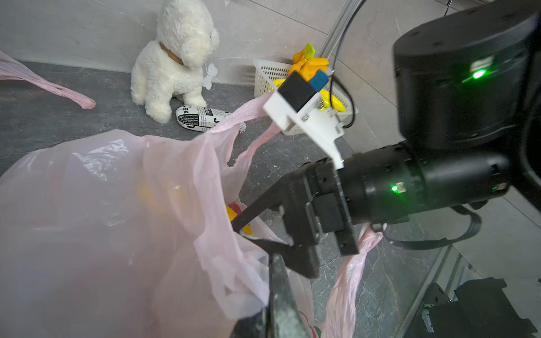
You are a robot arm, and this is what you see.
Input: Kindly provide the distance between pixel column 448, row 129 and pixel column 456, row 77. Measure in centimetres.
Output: about 3.0 cm
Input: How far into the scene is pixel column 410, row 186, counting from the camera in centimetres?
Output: about 13.6 cm
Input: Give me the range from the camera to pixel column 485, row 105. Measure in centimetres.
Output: about 9.9 cm
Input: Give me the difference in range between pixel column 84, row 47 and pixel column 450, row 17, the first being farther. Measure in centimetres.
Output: about 31.4 cm
